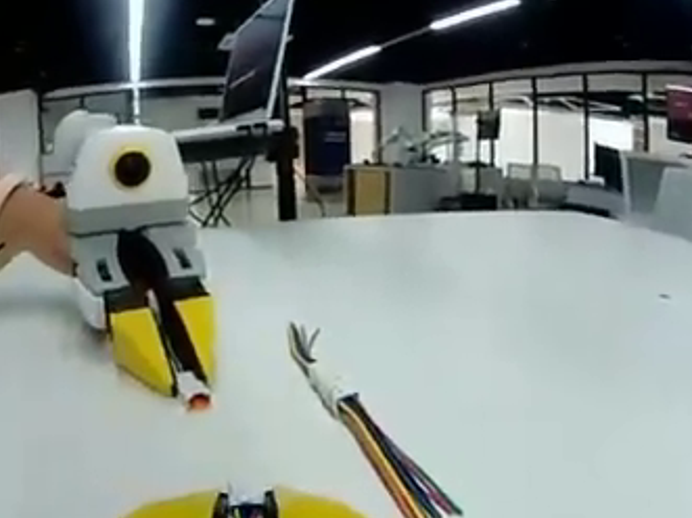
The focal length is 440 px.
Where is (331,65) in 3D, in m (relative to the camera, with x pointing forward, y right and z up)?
(5.374, -0.079, 2.503)

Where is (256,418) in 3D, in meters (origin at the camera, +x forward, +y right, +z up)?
(0.167, -0.035, -0.064)

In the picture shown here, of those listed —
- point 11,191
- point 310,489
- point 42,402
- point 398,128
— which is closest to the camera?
point 310,489

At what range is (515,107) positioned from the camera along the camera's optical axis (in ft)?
18.686

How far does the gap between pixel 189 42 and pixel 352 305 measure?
5156 mm

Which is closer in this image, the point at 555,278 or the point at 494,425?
the point at 494,425

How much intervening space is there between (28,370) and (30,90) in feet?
18.874

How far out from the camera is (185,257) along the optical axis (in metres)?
0.248

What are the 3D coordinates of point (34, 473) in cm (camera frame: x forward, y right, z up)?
(11.3, -10.6, -7.6)

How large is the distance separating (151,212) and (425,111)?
618.3 cm

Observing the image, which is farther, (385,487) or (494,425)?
(494,425)

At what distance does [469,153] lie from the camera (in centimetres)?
565.5

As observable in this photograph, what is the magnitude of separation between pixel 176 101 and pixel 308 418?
562.9cm

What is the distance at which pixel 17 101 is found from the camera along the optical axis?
4.072 metres

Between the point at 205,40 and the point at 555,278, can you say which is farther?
the point at 205,40

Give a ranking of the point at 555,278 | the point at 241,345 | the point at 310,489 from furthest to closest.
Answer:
the point at 555,278
the point at 241,345
the point at 310,489

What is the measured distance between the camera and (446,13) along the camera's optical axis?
4.219 metres

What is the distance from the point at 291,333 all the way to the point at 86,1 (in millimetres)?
4122

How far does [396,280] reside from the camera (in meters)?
0.376

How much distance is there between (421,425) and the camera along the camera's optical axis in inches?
6.62

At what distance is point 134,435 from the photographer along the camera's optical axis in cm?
14.6

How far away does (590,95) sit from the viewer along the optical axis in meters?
5.038

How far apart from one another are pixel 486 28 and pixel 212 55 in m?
3.350
